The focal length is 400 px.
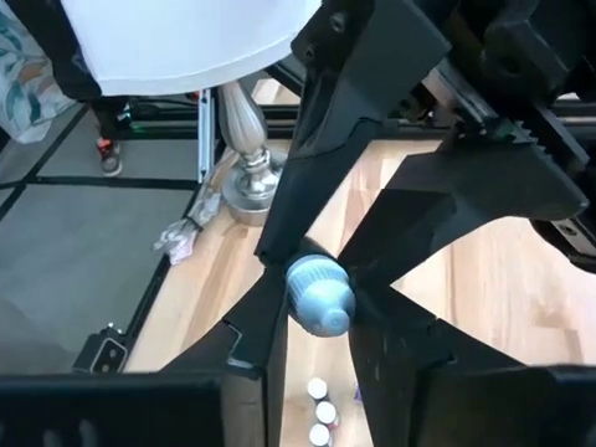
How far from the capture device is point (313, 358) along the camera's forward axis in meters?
0.453

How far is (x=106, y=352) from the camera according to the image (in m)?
0.450

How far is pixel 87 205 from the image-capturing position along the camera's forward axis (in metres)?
1.968

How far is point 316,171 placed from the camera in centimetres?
10.5

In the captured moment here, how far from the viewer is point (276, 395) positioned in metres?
0.063

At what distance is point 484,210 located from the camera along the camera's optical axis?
11.5 centimetres

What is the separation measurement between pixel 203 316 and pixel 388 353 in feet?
1.518

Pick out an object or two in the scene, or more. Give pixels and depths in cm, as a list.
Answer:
- pale-capped bottle [320, 296]: 9.2 cm

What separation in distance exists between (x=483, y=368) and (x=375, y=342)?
2.6 centimetres

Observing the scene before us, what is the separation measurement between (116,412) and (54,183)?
97.80 inches

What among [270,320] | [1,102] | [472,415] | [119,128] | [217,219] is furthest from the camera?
[1,102]

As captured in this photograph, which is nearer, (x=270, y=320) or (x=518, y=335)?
(x=270, y=320)

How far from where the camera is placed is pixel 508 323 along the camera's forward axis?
0.441 meters

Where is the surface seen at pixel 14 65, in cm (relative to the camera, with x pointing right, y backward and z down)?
(-171.3, -234.7, -95.6)

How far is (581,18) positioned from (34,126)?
3013mm

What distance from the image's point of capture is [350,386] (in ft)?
1.400

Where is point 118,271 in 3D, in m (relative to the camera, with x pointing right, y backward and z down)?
(-0.753, -1.665, 0.200)

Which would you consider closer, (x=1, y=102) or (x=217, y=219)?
(x=217, y=219)
